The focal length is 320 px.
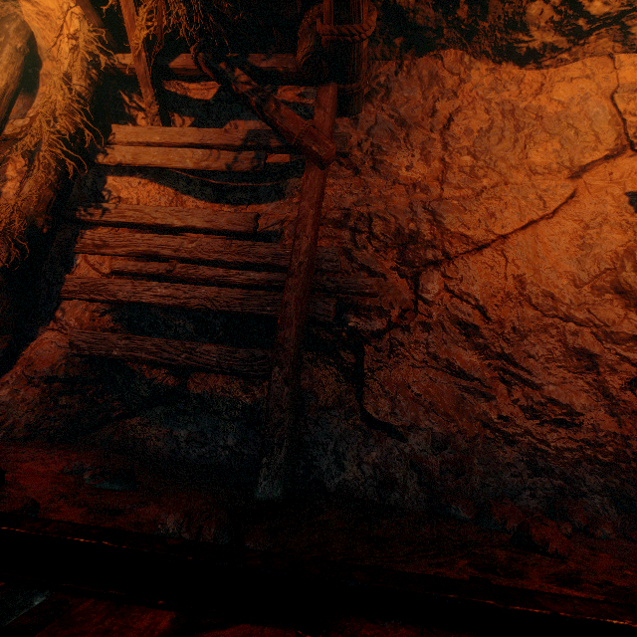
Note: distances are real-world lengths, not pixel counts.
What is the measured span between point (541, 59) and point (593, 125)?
2.92ft

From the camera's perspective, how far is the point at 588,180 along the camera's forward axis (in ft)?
10.8

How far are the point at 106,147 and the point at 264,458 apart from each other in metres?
3.64

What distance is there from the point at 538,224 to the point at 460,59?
207cm

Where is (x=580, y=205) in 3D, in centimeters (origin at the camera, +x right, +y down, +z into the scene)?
(267, -115, 325)

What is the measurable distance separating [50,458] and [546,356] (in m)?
4.10

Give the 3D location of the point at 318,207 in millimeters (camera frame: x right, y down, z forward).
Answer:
(-4, -985, 2826)

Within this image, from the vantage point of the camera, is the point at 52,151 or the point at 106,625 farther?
the point at 52,151

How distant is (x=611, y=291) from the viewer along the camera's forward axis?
295 centimetres

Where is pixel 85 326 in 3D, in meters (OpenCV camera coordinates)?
(-2.20, 0.08, 3.00)

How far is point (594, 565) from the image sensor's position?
142cm

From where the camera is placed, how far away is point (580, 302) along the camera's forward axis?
9.91 ft

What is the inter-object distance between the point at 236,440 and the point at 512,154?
13.3 feet

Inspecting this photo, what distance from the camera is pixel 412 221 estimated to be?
3291 mm

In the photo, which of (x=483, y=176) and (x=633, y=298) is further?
(x=483, y=176)

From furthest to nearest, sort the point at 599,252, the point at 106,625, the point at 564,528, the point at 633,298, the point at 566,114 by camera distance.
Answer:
the point at 566,114 > the point at 599,252 > the point at 633,298 > the point at 564,528 > the point at 106,625

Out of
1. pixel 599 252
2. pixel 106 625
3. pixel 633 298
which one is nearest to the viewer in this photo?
pixel 106 625

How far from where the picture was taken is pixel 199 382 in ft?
10.4

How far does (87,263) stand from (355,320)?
2734 millimetres

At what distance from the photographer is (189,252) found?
3.08 meters

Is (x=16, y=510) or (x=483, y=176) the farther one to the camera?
(x=483, y=176)

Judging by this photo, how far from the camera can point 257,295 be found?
2906mm

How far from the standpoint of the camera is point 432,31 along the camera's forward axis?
337cm
